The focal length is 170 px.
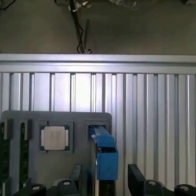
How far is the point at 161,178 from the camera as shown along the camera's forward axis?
0.320m

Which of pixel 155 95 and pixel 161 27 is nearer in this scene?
pixel 155 95

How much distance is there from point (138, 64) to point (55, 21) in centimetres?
104.3

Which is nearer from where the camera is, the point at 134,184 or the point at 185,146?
the point at 134,184

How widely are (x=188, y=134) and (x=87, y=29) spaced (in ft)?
3.408

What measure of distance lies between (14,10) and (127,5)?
77.7 centimetres

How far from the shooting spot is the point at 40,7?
1.187 m

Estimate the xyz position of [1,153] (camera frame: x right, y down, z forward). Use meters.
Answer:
(-0.166, 0.096, 0.284)

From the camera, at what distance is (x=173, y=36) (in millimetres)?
1203

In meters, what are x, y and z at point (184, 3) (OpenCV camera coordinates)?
(0.608, -0.664, 1.233)

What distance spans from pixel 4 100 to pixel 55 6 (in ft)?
3.593

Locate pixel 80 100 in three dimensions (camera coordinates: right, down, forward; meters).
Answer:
(-0.033, 0.005, 0.323)

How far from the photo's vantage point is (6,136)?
284 millimetres

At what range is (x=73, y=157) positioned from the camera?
12.16 inches

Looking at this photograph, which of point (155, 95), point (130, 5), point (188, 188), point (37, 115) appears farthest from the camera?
point (130, 5)

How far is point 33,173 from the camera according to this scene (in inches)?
11.95

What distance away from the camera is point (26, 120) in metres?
0.289

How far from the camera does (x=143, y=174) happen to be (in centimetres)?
31.9

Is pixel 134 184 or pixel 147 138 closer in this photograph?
pixel 134 184

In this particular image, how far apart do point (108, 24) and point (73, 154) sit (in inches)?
42.48

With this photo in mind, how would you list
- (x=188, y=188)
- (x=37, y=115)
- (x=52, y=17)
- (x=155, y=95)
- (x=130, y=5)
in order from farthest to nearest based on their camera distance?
(x=52, y=17) → (x=130, y=5) → (x=155, y=95) → (x=37, y=115) → (x=188, y=188)

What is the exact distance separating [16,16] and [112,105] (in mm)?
1189

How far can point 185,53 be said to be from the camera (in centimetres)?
119.6
